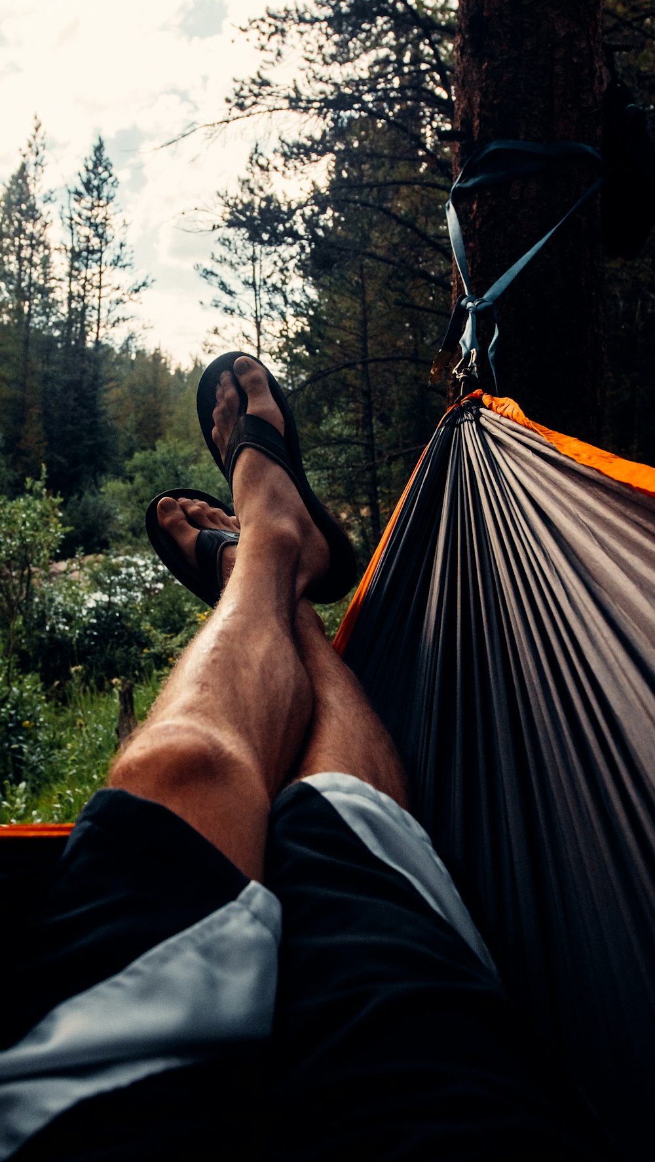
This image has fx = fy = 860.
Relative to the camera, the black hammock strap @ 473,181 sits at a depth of 1.70 m.
